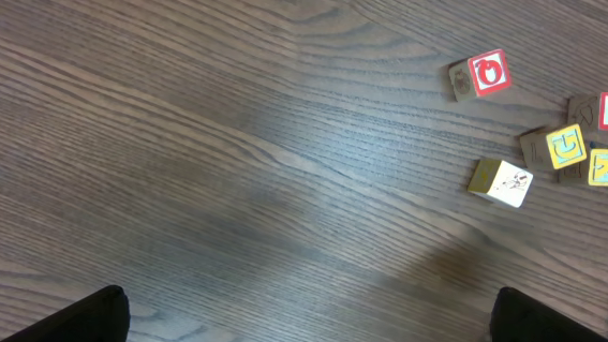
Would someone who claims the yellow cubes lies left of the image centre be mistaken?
yes
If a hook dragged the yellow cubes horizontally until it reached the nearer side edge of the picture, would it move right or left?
right
